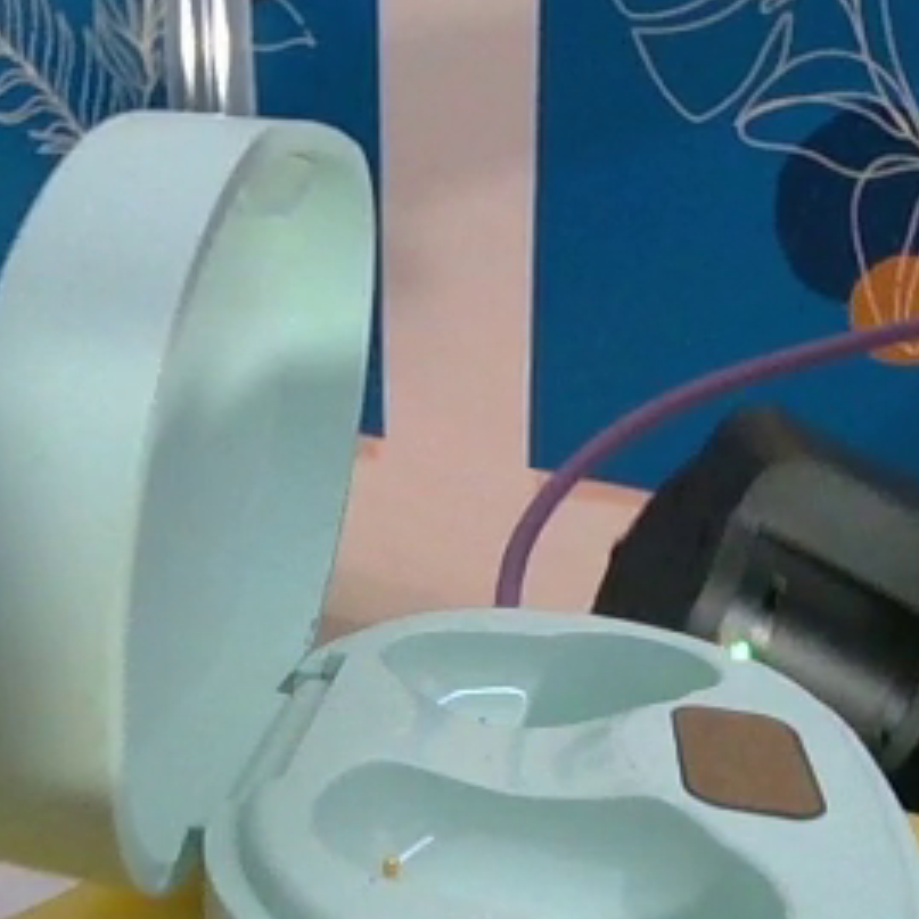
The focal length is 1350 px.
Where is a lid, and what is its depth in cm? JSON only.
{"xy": [216, 421], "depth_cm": 8.9}
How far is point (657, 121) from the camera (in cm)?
76.5
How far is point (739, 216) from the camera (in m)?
0.757
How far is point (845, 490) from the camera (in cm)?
26.6
